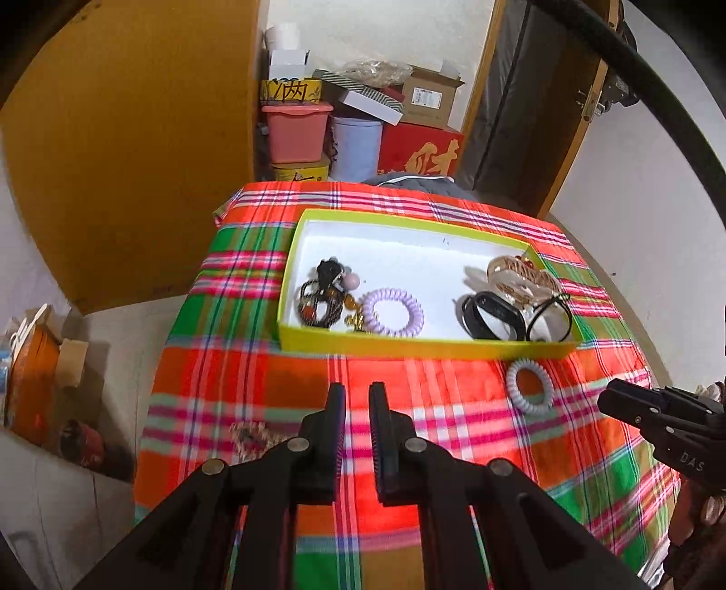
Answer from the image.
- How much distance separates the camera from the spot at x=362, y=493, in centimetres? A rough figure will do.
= 15
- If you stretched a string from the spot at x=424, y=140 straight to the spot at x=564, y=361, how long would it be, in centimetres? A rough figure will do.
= 108
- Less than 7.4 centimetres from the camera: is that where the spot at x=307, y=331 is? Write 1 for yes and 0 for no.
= 0
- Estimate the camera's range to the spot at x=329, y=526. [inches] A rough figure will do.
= 5
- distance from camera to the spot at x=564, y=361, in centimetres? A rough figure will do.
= 23
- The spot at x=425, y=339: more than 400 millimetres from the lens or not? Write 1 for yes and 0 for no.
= 0
